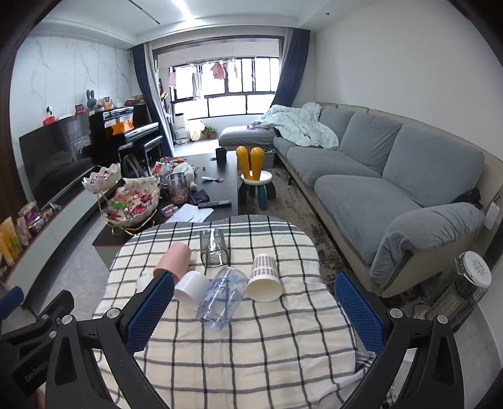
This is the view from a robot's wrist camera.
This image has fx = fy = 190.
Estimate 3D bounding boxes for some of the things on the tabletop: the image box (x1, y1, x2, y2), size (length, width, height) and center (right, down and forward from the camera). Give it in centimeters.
clear blue plastic cup: [196, 266, 248, 330]; [11.7, 5.7, 6.8]; [-5.2, 18.8, 33.6] cm
white cup: [246, 254, 283, 302]; [8.6, 7.0, 6.9]; [2.7, 15.4, 38.8] cm

